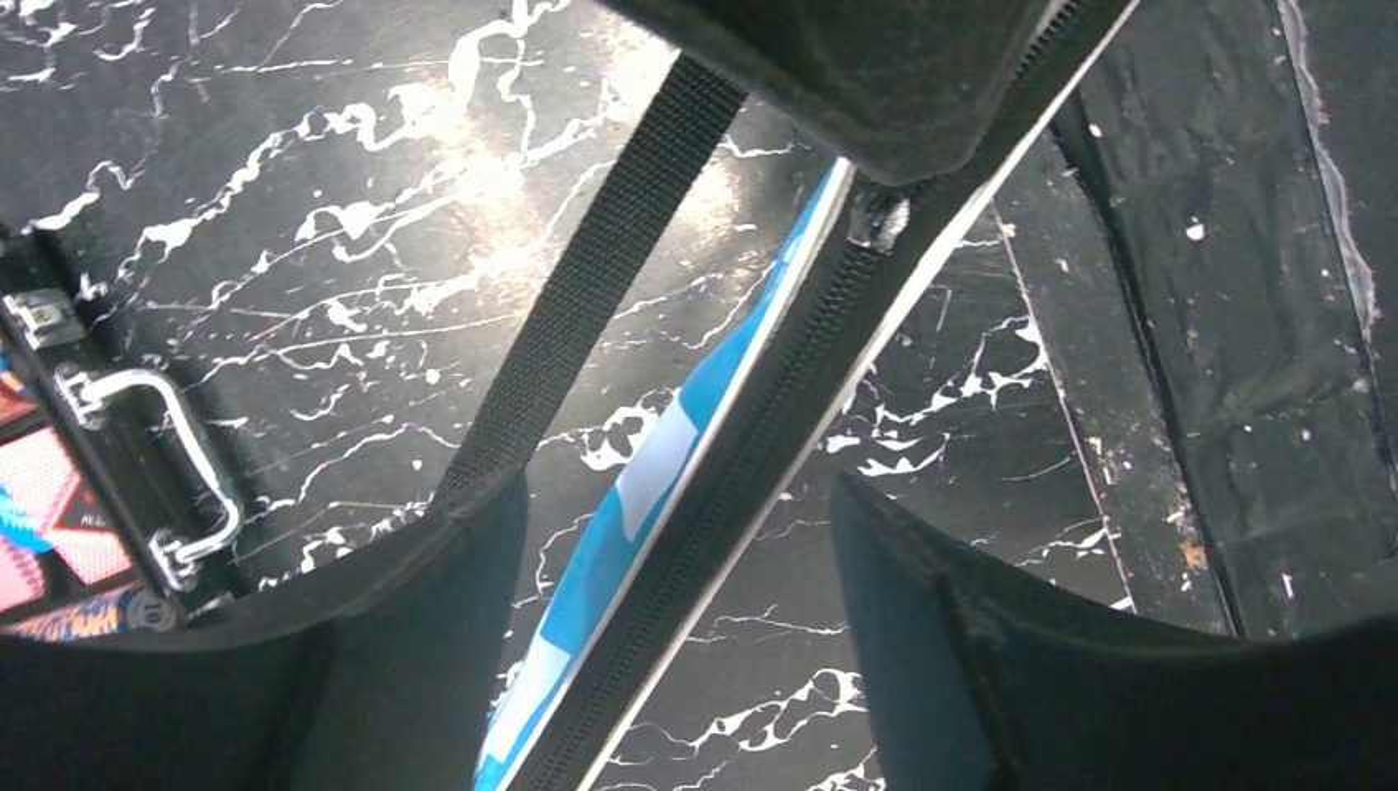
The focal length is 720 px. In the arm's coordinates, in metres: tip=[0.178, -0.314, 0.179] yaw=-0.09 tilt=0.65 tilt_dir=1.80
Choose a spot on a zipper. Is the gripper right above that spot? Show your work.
Zipper: at (846, 297)
Where the gripper would land: (675, 487)
Gap right in the picture ≈ 0.032 m
Gap up in the picture ≈ 0.042 m
Picture right, in the arm's axes = (cos(yaw), sin(yaw)) = (cos(-0.09), sin(-0.09)) = (0.996, -0.090)
Picture up, in the arm's axes = (-sin(yaw), cos(yaw)) = (0.090, 0.996)
Move = gap right × picture right + gap up × picture up = 0.032 × (0.996, -0.090) + 0.042 × (0.090, 0.996) = (0.036, 0.039) m
Target = tip + move = (0.178, -0.314) + (0.036, 0.039) = (0.214, -0.275) m
Distance to move = √(0.036² + 0.039²) = 0.053 m
Lined up (within 0.02 m)? 0.053 ≥ 0.02, so no
